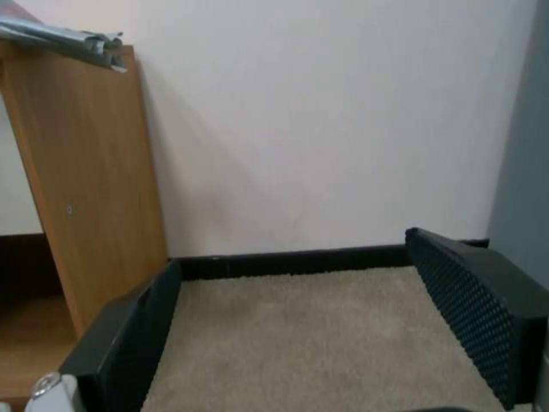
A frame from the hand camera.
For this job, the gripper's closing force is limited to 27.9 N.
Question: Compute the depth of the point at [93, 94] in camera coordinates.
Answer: The distance from the camera to the point at [93, 94] comes out to 17.1 inches.

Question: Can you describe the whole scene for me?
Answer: A gripper with black, textured fingers is held open in front of a beige carpet and a plain pale wall with a black baseboard. On the left is a wooden furniture panel with something silvery and crinkled near its top. A blue-grey surface runs along the right edge.

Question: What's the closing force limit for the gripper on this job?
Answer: The closing force is limited to 27.9 N.

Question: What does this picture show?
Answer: It shows a robot gripper's black fingers over a beige carpet, facing a pale wall with a piece of wooden furniture on the left.

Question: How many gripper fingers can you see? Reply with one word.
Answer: Two

